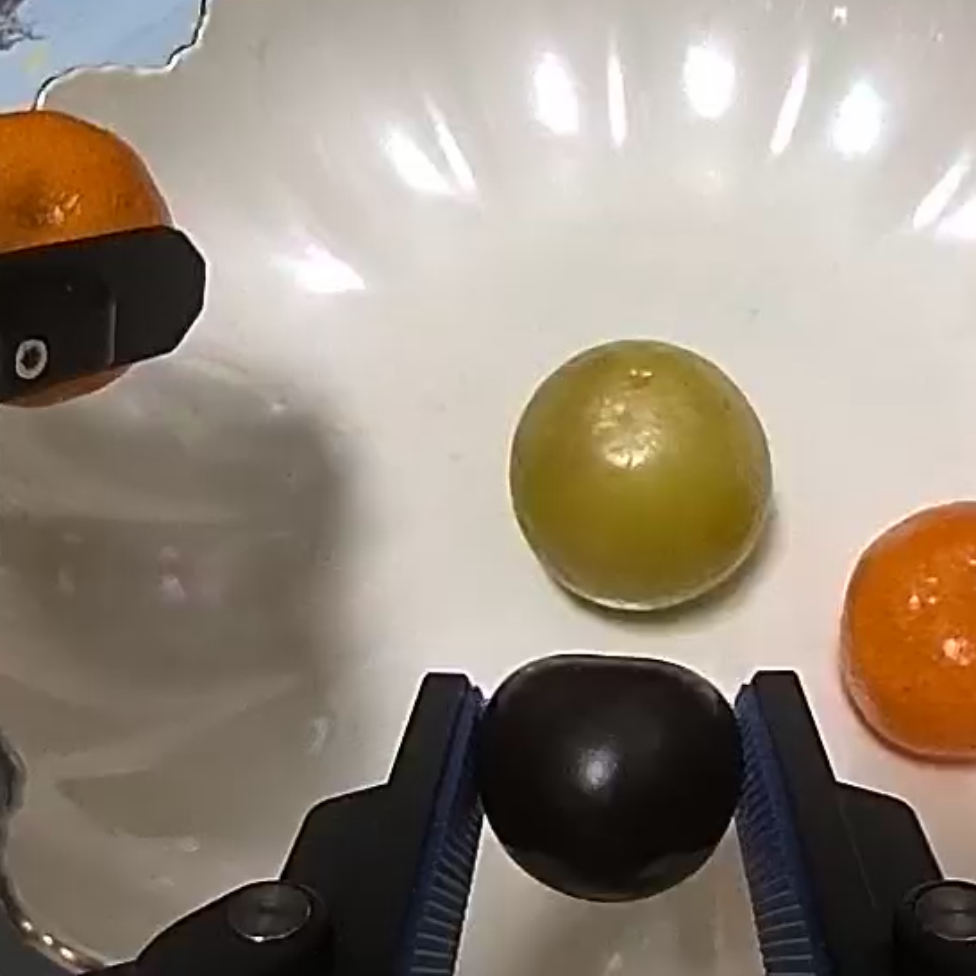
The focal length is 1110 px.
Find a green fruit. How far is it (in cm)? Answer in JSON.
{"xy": [637, 454], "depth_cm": 18.4}
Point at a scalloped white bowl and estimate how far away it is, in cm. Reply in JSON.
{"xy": [964, 220], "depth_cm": 24.9}
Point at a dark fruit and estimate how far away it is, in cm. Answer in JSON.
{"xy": [606, 769], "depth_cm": 10.5}
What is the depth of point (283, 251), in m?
0.26
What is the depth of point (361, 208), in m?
0.26
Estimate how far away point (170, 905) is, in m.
0.14
